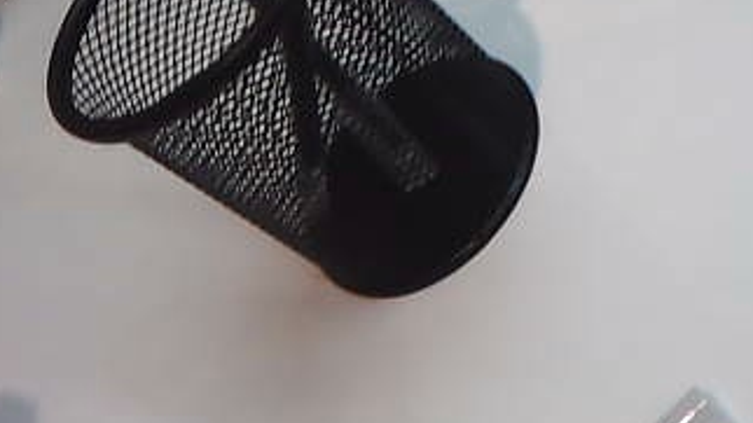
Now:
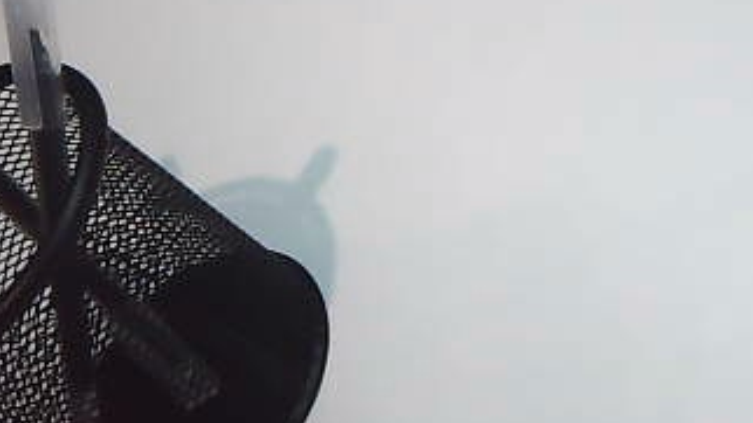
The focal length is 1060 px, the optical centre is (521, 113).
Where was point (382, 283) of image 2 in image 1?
[589, 75]
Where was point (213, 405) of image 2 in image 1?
[435, 177]
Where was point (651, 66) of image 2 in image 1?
out of view
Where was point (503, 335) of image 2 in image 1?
[717, 107]
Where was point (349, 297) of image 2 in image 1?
[557, 91]
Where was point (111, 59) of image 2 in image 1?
out of view
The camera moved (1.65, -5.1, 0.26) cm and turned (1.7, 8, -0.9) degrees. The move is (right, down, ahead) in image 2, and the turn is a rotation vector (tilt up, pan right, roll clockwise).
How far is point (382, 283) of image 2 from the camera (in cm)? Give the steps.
In image 1: (589, 75)
Lens distortion: small
Without the rotation = (589, 75) rotated by (-1.7, -8, 0.9) degrees = (441, 106)
Shift in y = 106 − 283 = -177 px
Pixels from centre = 106 − 113 = -7 px
Depth = (focal length × move down − pixels from centre × move ahead) / shift = (1060 × (-5.1) − (-7) × 0.26) / (-177) = (-5406 − (-1.82)) / (-177) = -5404.18 / (-177) = 30.5 cm
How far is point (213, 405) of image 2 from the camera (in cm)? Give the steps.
In image 1: (435, 177)
Lens distortion: small
Without the rotation = (435, 177) rotated by (-1.7, -8, 0.9) degrees = (282, 208)
Shift in y = 208 − 405 = -197 px
Pixels from centre = 208 − 113 = 95 px
Depth = (focal length × move down − pixels from centre × move ahead) / shift = (1060 × (-5.1) − 95 × 0.26) / (-197) = (-5406 − 24.7) / (-197) = -5430.7 / (-197) = 27.6 cm
